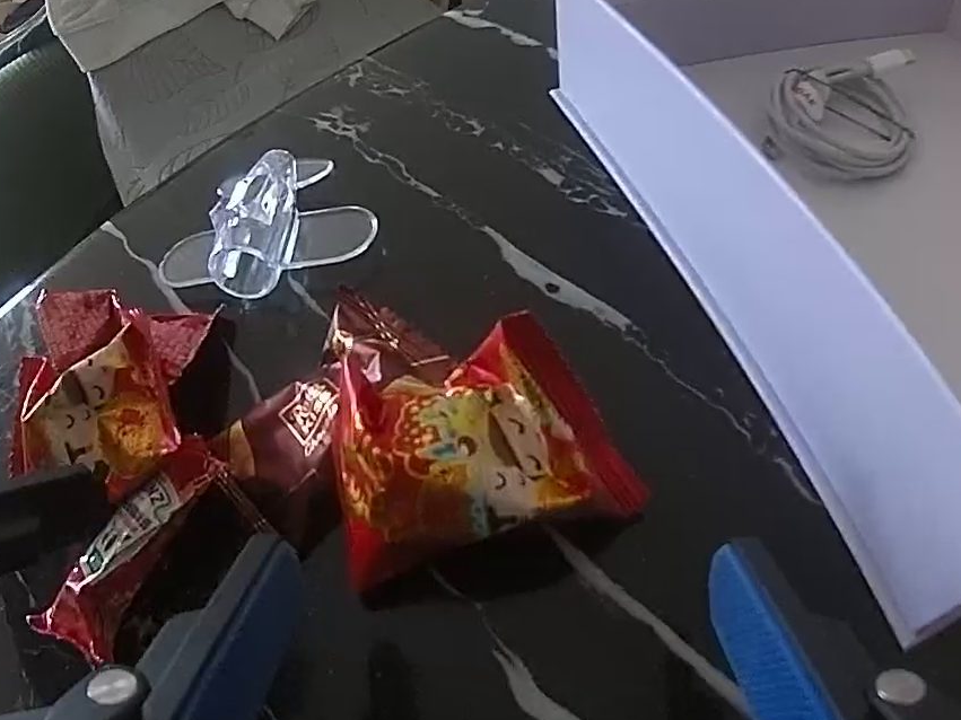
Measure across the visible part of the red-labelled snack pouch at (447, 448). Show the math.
Real size: about 5.7 cm
Opposite edges: (336, 479), (595, 407)
Size in the image = sqrt((595 - 336)^2 + (479 - 407)^2) = 269 px
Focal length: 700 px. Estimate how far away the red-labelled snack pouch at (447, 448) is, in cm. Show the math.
Depth = focal length * real size / size in the image = 700 * 5.7 / 269 = 14.8 cm
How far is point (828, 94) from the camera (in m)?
0.226
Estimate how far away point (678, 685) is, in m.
0.135
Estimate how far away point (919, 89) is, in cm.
24.4
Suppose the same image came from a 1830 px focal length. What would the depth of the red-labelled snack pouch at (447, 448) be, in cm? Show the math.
Depth = focal length * real size / size in the image = 1830 * 5.7 / 269 = 38.8 cm
